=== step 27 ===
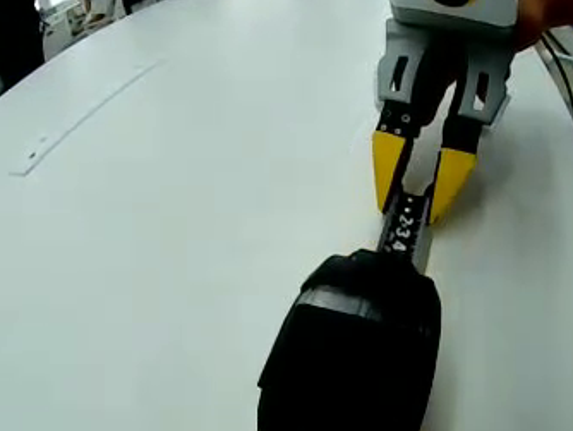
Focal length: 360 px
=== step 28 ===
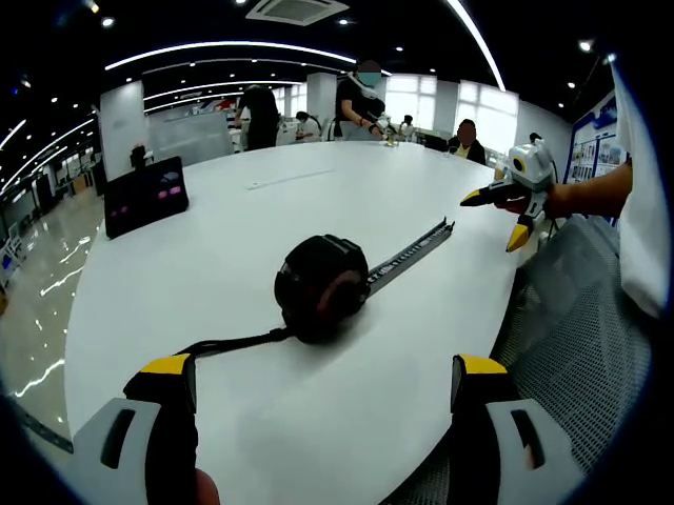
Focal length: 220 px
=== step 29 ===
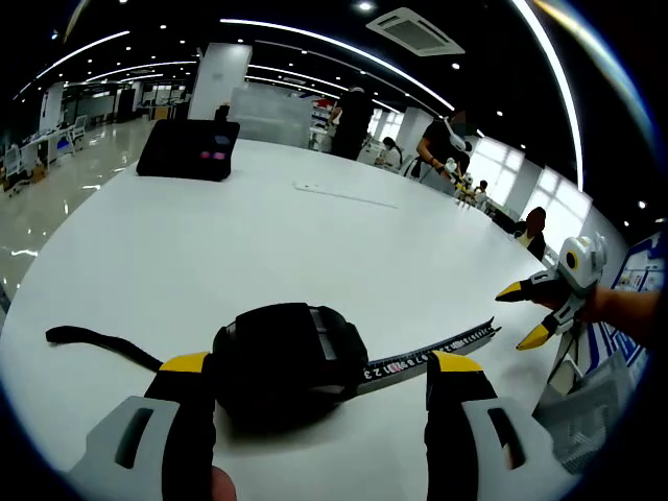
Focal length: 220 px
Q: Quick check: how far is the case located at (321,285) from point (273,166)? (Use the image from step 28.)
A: About 69.7 cm, straight-line.
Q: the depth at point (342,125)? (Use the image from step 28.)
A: Its depth is about 145.5 cm.
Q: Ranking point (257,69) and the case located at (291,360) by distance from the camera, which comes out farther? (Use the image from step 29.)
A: Point (257,69), by depth.
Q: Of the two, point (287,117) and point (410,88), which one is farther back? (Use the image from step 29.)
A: Farther: point (410,88)
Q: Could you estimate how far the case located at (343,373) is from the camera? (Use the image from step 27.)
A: The depth is 7.8 cm.
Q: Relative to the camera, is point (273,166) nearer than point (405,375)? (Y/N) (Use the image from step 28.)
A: N.
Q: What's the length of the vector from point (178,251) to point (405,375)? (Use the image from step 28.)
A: I get 37.1 cm.
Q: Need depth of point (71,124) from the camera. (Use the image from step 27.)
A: That's 42.9 cm.
